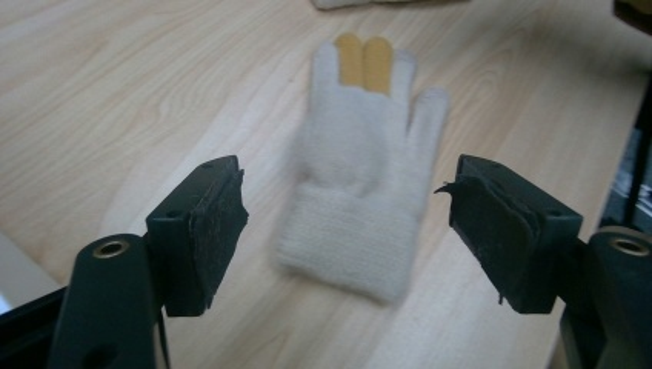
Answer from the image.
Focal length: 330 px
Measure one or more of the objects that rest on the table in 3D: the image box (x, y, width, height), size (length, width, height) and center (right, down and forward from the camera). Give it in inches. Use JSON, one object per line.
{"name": "white knit glove", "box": [277, 34, 170, 269], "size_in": [7.4, 3.8, 1.1], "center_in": [1.3, -1.1, 8.5]}

